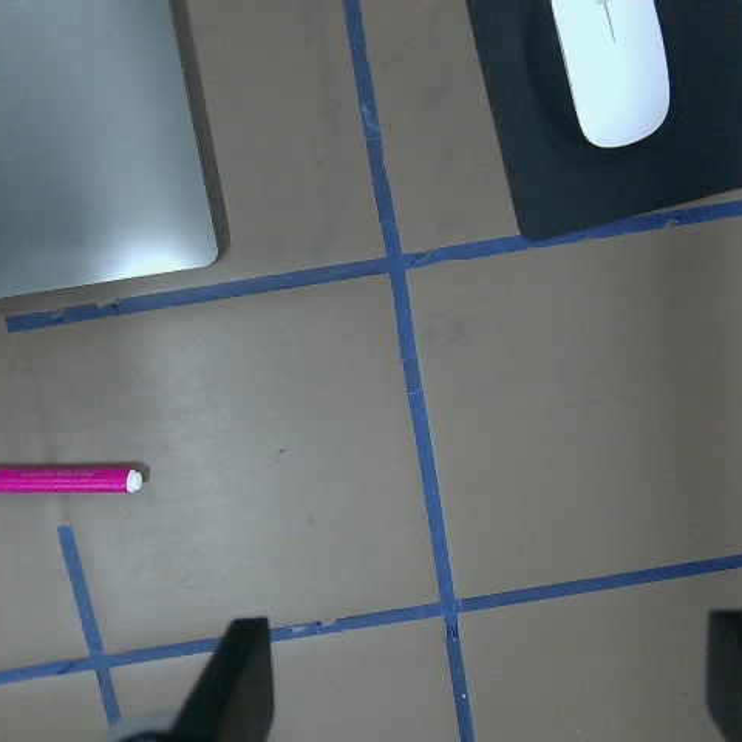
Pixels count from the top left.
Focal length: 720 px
Distance from the end of the fingers to the mouse, please. [centimetres] -> ~37.4 cm
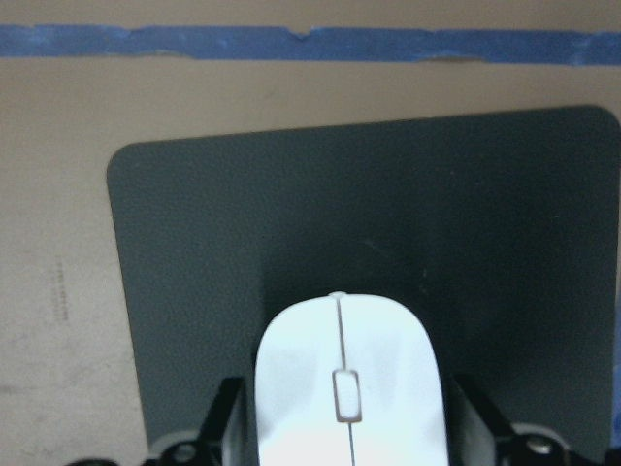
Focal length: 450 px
Distance from the end of the fingers to the mouse, please. [centimetres] -> ~2.8 cm
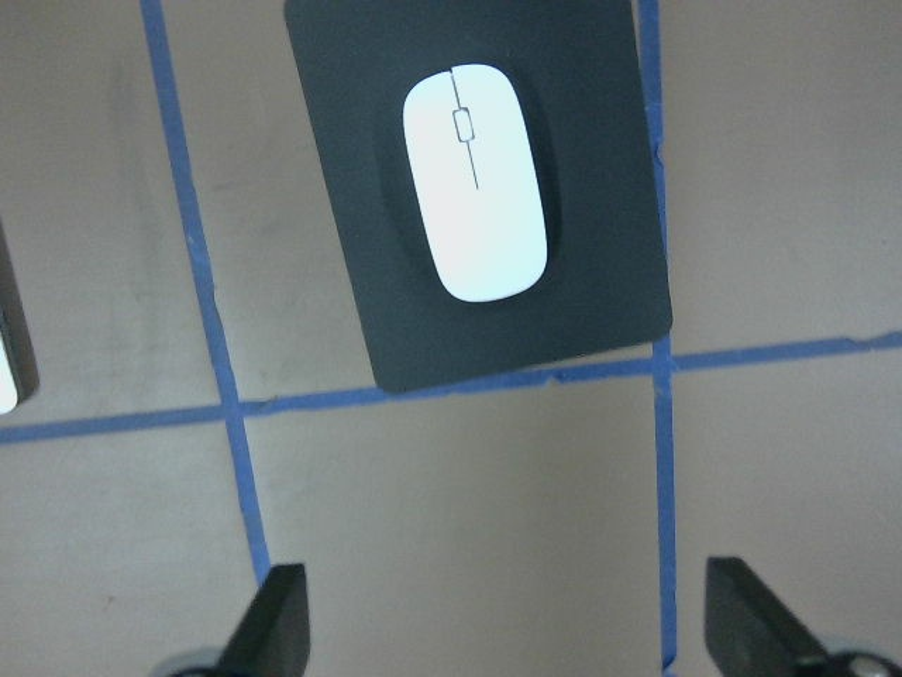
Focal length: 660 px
Distance from the end of the fingers to the mouse @ (465, 127), please. [centimetres] -> ~21.9 cm
